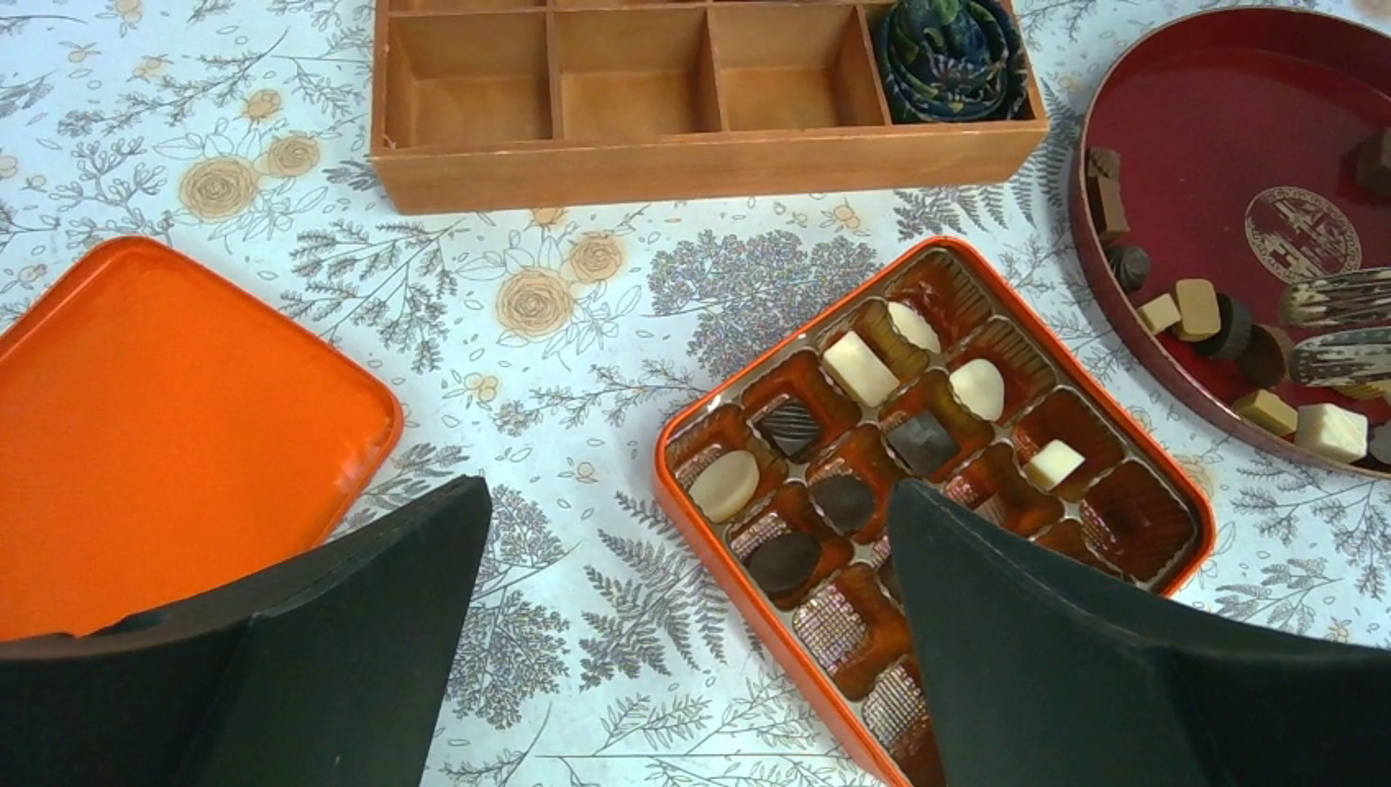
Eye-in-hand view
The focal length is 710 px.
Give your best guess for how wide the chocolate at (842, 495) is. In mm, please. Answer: 25 millimetres.
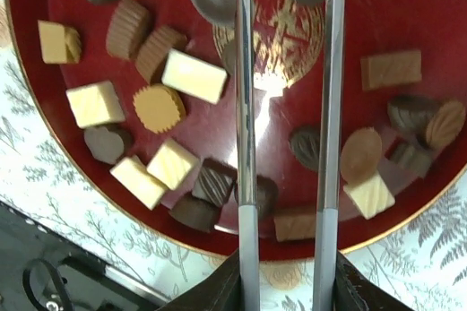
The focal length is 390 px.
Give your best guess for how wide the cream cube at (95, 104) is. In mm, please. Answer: 29 millimetres.
